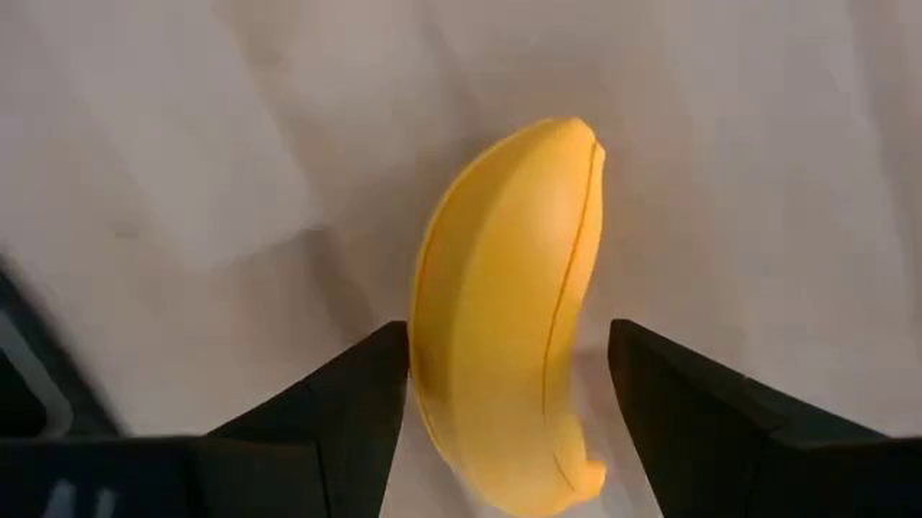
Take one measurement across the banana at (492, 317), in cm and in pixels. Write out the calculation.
Actual size ≈ 3.4 cm
Opposite edges: (411, 317), (575, 317)
Size in the image = 575 - 411 = 164 px
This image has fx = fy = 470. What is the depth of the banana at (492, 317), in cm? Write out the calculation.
Distance = focal length × actual size / size in the image = 470 × 3.4 / 164 = 9.7 cm
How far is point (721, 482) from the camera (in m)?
0.066
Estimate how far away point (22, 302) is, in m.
0.133
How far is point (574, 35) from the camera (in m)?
0.100
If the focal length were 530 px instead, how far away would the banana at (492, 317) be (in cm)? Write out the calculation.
Distance = focal length × actual size / size in the image = 530 × 3.4 / 164 = 11.0 cm
